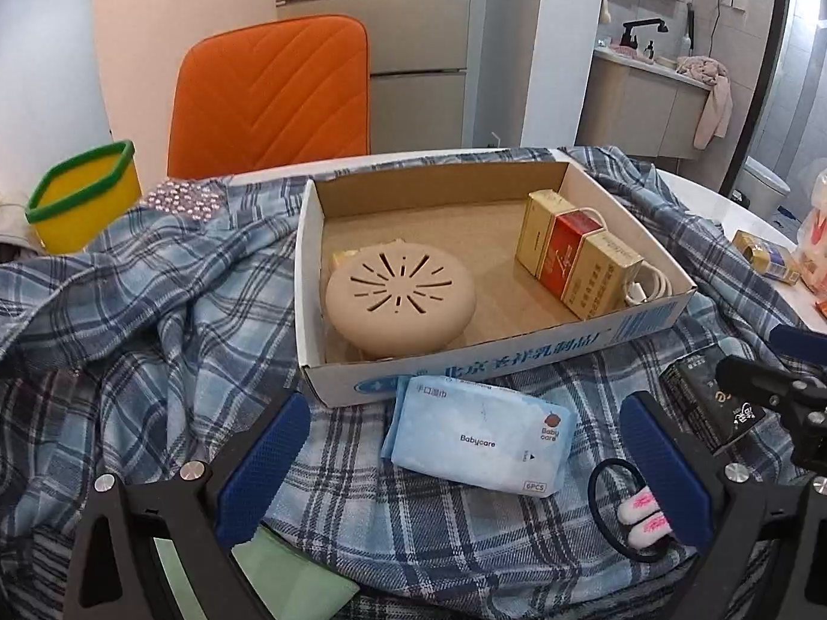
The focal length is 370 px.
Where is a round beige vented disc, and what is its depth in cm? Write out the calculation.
Location: (395, 297)
Edge pixels: (325, 306), (474, 291)
Apparent span = √((474 − 325)² + (306 − 291)²) = 150 px
Physical span ≈ 7.9 cm
Depth = focal length × physical span ÷ apparent span = 370 × 7.9 ÷ 150 = 19.5 cm
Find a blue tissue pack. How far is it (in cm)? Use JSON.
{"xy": [485, 436], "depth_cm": 14.8}
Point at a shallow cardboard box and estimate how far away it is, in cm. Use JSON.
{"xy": [461, 208], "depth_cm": 32.4}
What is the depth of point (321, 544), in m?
0.111
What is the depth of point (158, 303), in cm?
17.7
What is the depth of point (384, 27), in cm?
78.0
